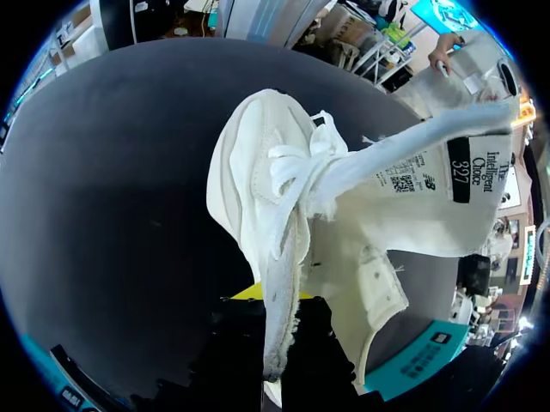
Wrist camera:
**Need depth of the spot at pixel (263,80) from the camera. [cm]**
The spot at pixel (263,80) sits 22.5 cm from the camera.

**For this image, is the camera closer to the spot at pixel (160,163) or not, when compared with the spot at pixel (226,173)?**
Nope

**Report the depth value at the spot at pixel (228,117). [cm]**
The range from the camera to the spot at pixel (228,117) is 19.9 cm.

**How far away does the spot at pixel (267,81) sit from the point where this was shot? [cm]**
The camera sees the spot at pixel (267,81) at a depth of 22.7 cm.

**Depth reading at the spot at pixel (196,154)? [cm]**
The spot at pixel (196,154) is at a depth of 18.1 cm.

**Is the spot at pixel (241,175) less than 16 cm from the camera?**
Yep

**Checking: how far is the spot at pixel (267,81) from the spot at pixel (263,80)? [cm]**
The segment joining the spot at pixel (267,81) and the spot at pixel (263,80) has a length of 0.7 cm.

